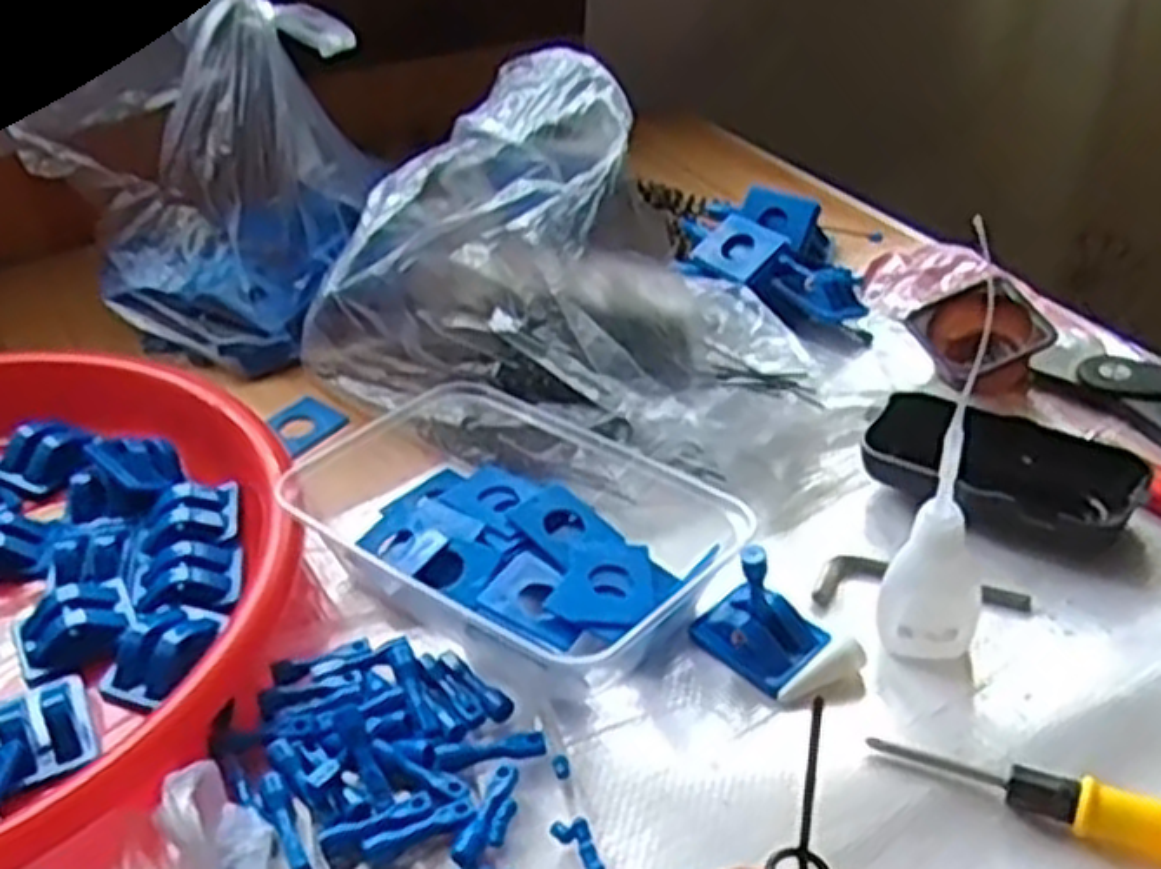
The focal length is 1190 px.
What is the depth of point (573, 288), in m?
0.482
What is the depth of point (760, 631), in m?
0.416
